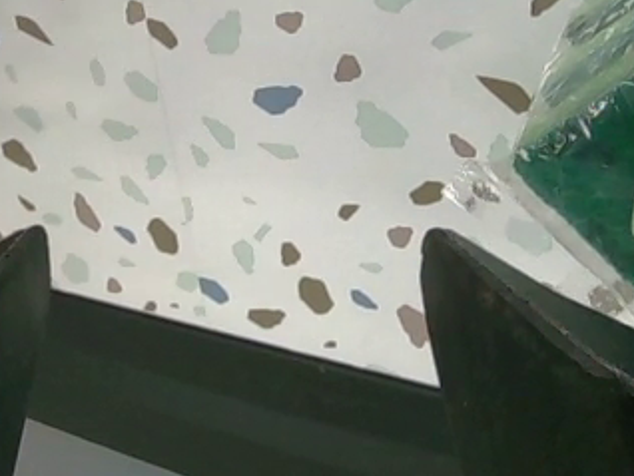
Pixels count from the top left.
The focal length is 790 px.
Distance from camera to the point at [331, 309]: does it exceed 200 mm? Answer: yes
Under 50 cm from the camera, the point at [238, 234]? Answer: yes
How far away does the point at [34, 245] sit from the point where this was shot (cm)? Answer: The camera is 13.6 cm from the point at [34, 245].
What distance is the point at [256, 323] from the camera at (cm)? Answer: I'd say 34.5 cm.
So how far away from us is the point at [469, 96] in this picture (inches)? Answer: Somewhere near 9.5 in.
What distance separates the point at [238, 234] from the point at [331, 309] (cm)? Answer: They're about 4.8 cm apart.
